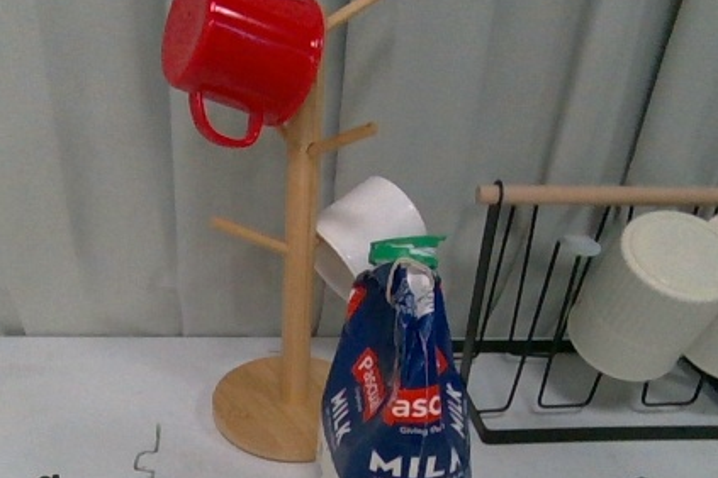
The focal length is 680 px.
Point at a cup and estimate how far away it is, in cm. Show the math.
Pixel: (241, 46)
Opposite edges: (163, 37), (310, 85)
Apparent size = sqrt((310 - 163)^2 + (85 - 37)^2) = 155 px
Actual size ≈ 8.9 cm
Distance = focal length * actual size / apparent size = 680 * 8.9 / 155 = 39.0 cm
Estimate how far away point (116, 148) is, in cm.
51.4
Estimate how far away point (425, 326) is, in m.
0.276
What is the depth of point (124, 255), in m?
0.570
